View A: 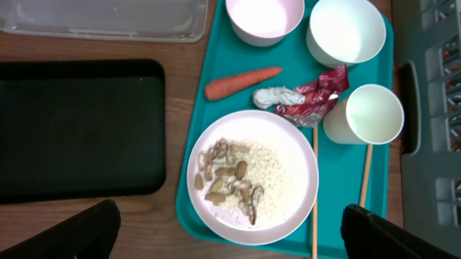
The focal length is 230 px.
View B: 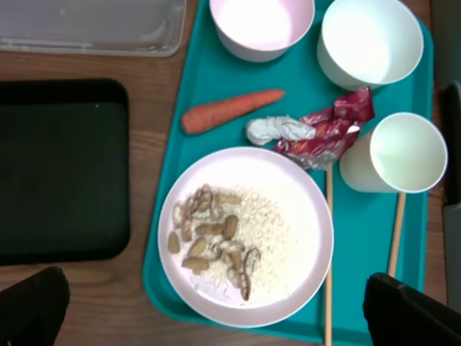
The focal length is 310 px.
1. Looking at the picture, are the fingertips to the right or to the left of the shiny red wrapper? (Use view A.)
left
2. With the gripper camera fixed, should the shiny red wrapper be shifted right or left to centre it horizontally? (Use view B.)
left
